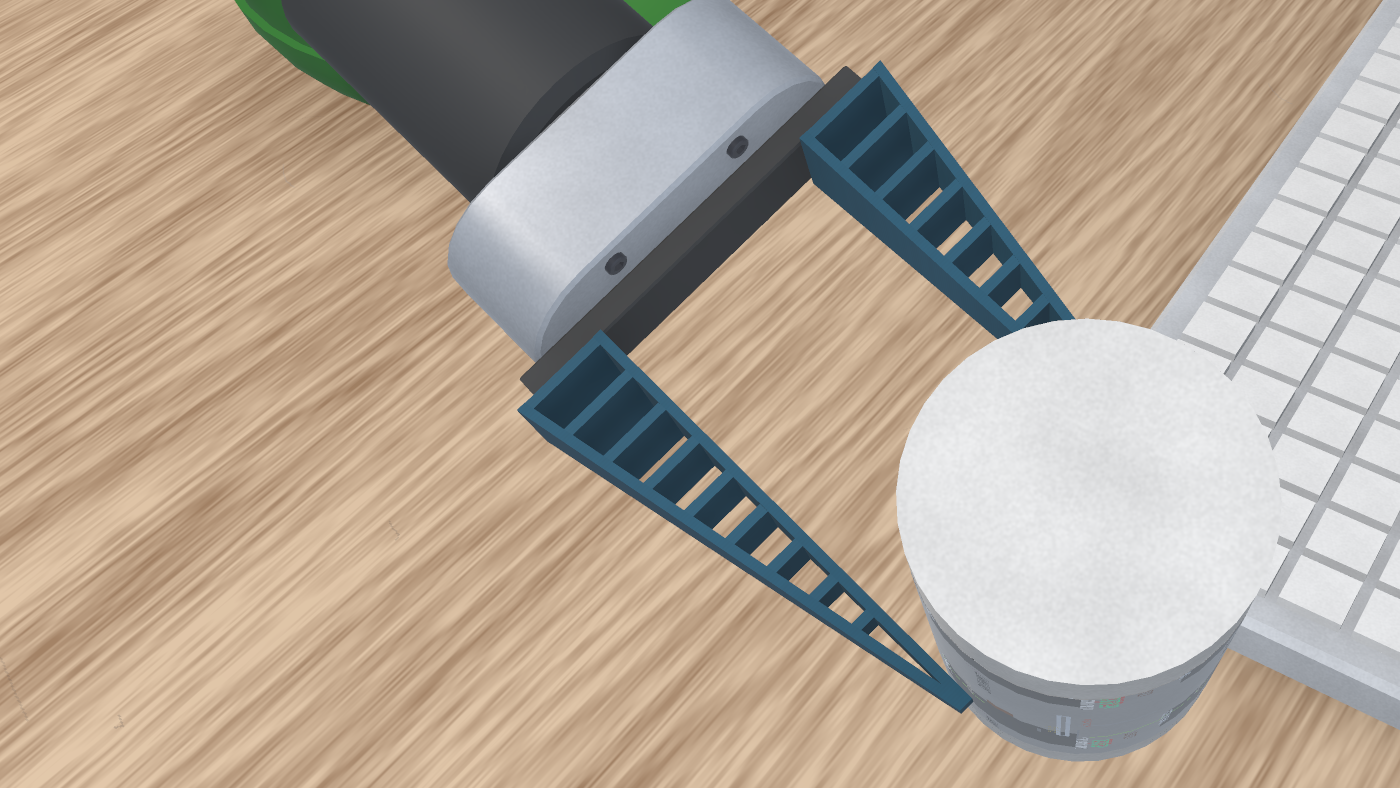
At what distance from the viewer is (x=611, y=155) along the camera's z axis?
1.174 feet

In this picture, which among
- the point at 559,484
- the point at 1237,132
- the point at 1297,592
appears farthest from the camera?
the point at 1237,132

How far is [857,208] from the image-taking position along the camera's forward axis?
0.371 metres

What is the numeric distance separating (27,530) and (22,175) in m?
0.155

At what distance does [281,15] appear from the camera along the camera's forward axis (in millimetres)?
607

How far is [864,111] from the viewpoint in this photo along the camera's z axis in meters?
0.373

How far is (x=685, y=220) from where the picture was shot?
36.6cm

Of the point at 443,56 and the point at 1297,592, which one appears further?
the point at 1297,592

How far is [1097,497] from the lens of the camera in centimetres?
26.6

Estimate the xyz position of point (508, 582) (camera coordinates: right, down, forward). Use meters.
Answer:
(-0.050, 0.049, 0.463)

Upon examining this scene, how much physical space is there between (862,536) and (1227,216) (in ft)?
0.605

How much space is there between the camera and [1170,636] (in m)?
0.258

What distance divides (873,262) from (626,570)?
0.143 metres

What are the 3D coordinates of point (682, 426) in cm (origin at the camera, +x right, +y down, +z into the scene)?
(-0.3, 0.6, 35.3)

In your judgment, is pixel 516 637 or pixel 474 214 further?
pixel 516 637

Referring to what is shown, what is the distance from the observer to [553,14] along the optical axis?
36.7 cm

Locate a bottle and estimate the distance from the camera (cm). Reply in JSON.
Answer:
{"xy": [1086, 531], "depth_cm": 26.5}

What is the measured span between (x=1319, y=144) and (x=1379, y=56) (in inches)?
2.33
